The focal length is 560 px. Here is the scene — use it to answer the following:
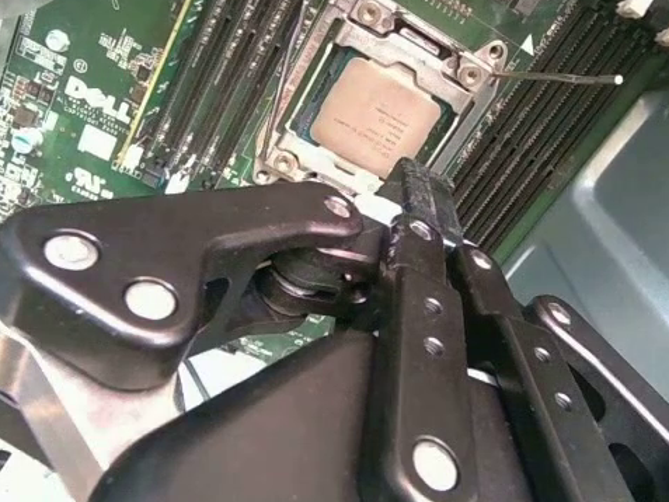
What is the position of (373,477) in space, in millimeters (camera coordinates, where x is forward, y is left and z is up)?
(61, -4, -25)

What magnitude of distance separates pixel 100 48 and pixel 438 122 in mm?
138

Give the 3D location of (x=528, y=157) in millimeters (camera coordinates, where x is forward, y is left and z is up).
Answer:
(233, -84, 40)

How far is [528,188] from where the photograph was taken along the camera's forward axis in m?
0.244

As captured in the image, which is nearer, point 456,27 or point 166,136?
point 456,27

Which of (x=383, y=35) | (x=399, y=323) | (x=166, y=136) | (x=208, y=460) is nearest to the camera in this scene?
(x=208, y=460)

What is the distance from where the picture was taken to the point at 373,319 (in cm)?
9.7

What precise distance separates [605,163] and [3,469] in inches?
11.83

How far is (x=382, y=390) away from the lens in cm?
7.3

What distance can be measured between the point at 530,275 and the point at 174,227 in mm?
198

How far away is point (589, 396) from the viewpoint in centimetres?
10.4

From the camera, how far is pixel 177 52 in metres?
0.201

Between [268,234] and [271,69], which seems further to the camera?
[271,69]

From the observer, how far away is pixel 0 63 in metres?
0.222

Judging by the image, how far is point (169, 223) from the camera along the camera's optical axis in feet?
0.279

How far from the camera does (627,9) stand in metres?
0.189

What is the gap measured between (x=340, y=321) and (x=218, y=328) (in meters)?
0.027

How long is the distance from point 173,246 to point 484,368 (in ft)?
0.186

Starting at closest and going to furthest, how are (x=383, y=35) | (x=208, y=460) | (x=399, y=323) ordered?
(x=208, y=460) < (x=399, y=323) < (x=383, y=35)

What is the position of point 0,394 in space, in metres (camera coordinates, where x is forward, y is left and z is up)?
(0.077, 0.044, -0.019)

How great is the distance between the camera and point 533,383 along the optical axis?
0.083 m

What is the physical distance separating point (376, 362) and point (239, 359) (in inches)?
9.73

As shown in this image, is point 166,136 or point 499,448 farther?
point 166,136
